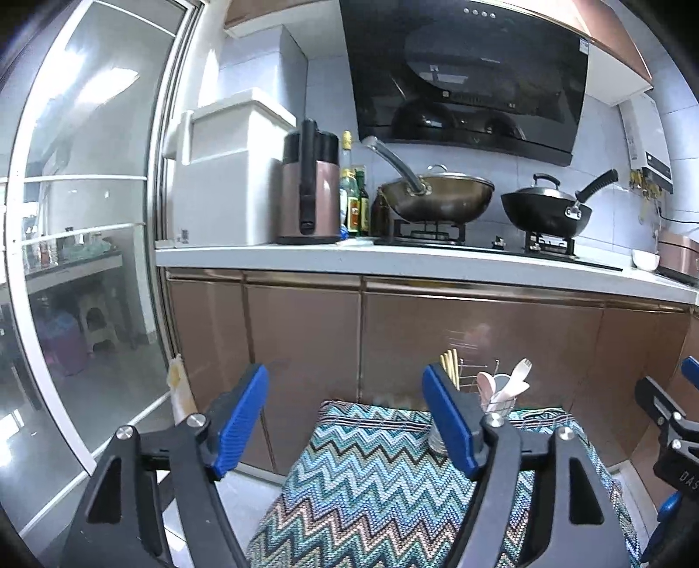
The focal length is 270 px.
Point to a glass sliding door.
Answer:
[78, 261]

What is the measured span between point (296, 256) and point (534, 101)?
964 millimetres

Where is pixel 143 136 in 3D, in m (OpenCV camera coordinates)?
(-0.711, -0.554, 0.613)

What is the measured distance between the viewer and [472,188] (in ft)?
1.905

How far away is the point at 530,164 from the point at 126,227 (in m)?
1.536

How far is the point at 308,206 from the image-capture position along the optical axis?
1.719ft

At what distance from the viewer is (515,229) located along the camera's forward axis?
2.993 ft

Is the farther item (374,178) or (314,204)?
(374,178)

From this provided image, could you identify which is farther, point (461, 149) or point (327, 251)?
point (461, 149)

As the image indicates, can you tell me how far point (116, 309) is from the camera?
649 millimetres

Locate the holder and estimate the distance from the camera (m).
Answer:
(493, 400), 0.381 m

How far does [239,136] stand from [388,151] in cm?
33.3

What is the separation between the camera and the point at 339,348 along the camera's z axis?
55.0cm

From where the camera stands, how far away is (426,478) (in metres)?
0.357

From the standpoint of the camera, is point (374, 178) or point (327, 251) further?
point (374, 178)

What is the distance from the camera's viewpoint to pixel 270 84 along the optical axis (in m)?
0.660

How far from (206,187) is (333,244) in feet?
1.078

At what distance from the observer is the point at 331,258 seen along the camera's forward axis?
1.628 feet

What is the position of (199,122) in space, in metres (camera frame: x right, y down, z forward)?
(-0.371, -0.434, 0.501)
